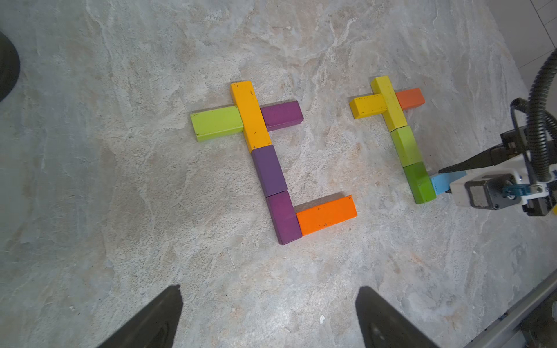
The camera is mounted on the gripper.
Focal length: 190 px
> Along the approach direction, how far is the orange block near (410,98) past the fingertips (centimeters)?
30.1 centimeters
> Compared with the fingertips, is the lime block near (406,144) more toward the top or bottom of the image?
top
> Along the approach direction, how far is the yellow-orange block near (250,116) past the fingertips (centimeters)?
20.0 centimeters
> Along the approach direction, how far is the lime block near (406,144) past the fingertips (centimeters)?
24.5 centimeters
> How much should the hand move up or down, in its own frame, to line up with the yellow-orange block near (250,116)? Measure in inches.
up: 1.8 inches
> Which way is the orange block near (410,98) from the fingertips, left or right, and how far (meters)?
right: 0.242 meters
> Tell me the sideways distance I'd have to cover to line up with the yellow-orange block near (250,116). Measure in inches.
left: 1.1 inches
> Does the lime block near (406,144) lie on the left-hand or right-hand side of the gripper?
right
